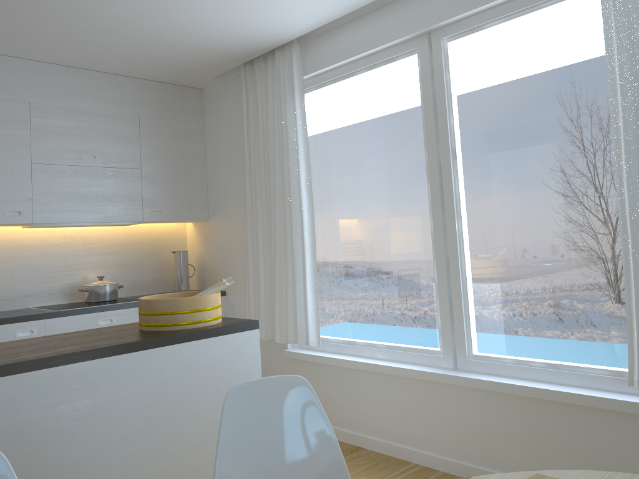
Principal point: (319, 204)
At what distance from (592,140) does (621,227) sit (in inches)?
17.6

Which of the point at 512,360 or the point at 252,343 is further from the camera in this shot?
the point at 512,360

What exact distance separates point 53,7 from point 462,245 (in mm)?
2645

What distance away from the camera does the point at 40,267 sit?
415 centimetres

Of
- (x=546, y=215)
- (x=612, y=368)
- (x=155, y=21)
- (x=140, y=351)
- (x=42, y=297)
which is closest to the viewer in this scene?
(x=140, y=351)

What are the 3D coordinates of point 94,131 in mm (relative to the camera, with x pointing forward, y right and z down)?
(4140, -1686, -550)

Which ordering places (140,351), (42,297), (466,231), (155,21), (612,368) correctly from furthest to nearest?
1. (42,297)
2. (155,21)
3. (466,231)
4. (612,368)
5. (140,351)

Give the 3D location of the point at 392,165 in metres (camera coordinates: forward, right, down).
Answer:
(3.42, 0.45, -0.24)

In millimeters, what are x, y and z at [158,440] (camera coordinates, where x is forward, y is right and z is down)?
(2173, -632, 926)

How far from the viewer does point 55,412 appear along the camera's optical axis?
1.93 meters

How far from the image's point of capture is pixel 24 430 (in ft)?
6.08

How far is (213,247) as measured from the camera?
4.70m

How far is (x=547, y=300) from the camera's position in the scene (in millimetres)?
2713

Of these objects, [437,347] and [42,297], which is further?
[42,297]

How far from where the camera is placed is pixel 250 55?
13.4 ft

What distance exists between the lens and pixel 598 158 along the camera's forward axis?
8.35 ft

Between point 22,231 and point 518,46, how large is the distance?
360 centimetres

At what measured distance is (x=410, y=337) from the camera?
3315 mm

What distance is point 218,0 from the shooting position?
3151 mm

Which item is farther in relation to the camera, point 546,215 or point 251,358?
point 546,215

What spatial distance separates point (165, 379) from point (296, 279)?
63.9 inches

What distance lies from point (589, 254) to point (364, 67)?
1.78m

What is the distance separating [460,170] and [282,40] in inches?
62.5
